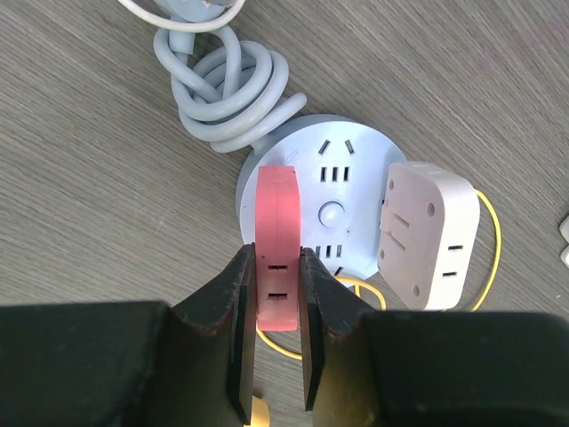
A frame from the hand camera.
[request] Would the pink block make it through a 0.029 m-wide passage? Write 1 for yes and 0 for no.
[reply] 1
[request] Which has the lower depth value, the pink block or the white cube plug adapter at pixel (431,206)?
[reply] That's the pink block.
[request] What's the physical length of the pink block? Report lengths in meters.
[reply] around 0.065 m
